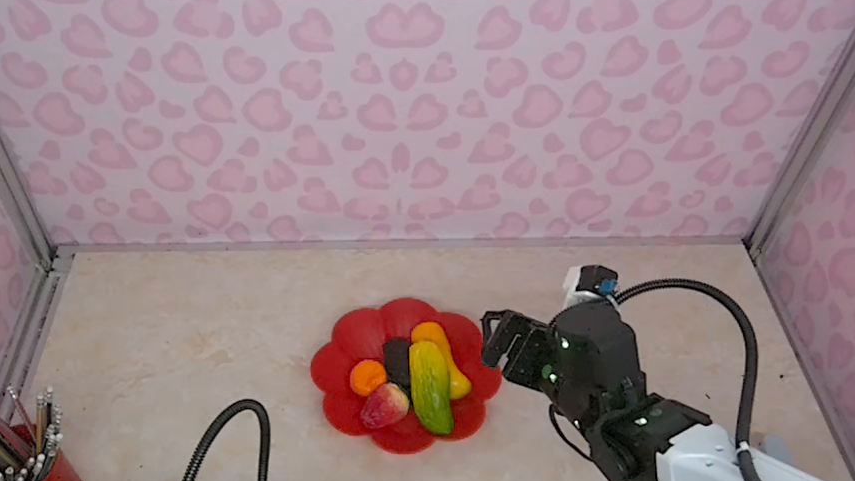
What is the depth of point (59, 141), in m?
1.12
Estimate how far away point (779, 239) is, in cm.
122.4
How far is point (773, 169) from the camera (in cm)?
116.8
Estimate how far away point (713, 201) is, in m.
1.22
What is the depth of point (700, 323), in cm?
114.3
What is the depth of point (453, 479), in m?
0.96
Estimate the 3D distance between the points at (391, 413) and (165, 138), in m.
0.53
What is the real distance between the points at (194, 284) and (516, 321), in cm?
61.0
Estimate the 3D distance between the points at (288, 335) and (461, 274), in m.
0.29
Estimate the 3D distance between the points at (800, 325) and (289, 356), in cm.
80.2
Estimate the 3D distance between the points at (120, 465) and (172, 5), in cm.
60.3
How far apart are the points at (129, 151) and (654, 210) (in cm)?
83.7
